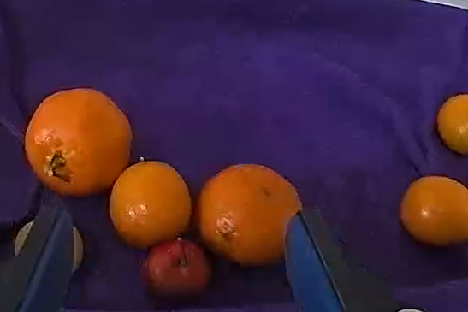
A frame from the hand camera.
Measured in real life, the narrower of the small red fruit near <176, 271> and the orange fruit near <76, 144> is the small red fruit.
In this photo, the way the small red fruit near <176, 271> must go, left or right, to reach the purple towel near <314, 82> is right.
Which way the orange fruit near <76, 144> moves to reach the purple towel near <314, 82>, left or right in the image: right.
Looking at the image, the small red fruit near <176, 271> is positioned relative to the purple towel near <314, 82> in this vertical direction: down.
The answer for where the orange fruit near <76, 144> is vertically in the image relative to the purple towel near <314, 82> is down.
